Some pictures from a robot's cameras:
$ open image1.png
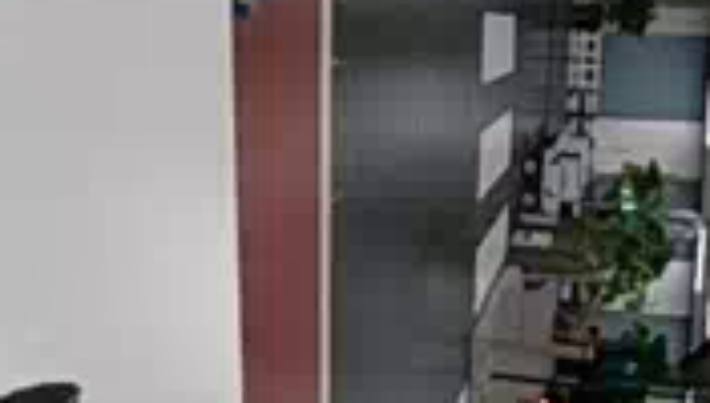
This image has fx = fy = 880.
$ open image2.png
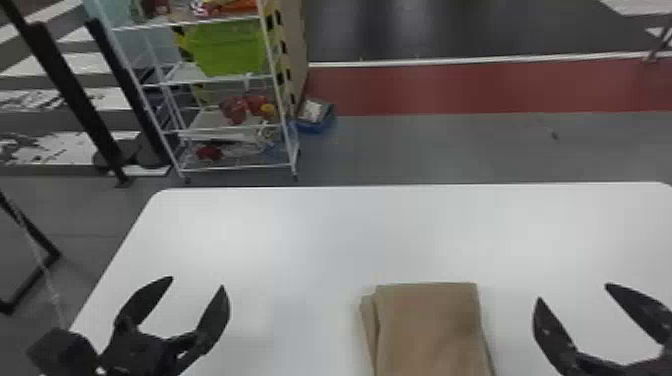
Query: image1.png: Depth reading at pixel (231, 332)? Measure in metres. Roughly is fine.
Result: 0.55 m
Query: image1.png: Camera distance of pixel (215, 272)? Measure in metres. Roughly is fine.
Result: 0.52 m
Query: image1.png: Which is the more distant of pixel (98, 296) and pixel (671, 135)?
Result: pixel (671, 135)
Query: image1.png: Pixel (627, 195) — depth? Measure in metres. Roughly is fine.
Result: 7.45 m
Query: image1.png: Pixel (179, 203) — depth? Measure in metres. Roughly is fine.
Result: 0.48 m
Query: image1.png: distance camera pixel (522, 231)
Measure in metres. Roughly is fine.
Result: 7.68 m
